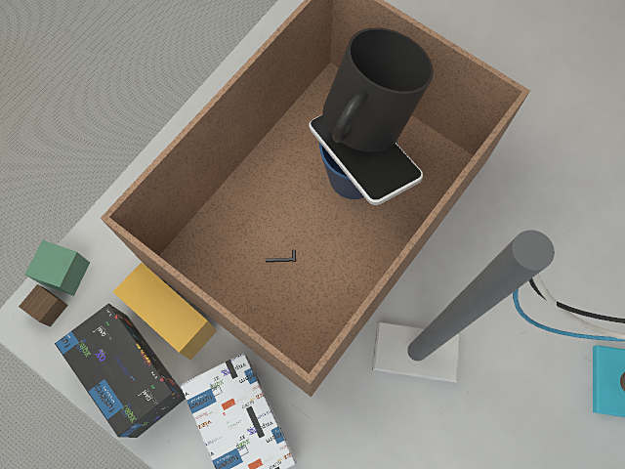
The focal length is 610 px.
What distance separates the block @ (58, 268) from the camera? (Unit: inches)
28.0
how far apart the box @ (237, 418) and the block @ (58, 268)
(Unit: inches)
10.9
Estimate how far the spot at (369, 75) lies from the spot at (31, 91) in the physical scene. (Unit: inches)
60.9
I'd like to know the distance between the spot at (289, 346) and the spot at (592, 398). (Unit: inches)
14.0
